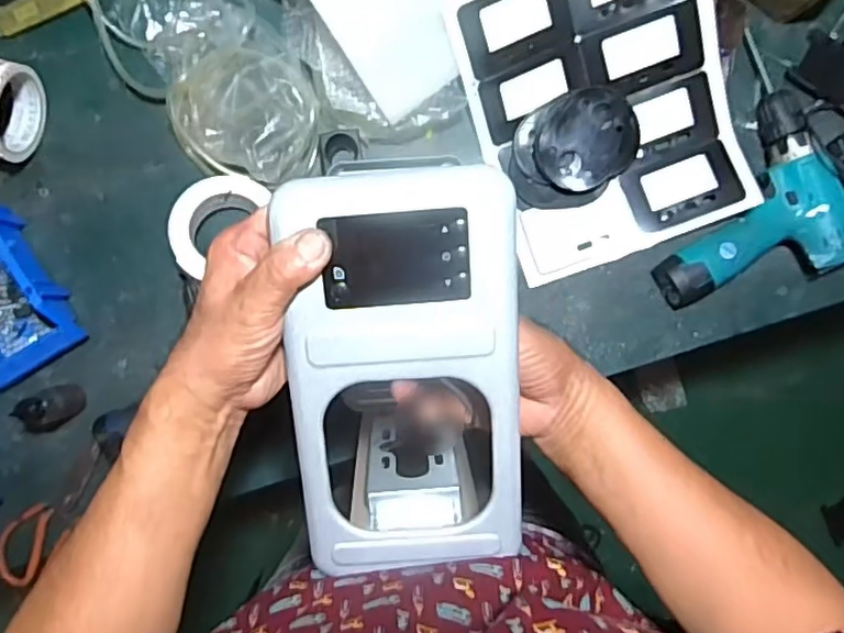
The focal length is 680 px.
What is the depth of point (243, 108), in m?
0.681
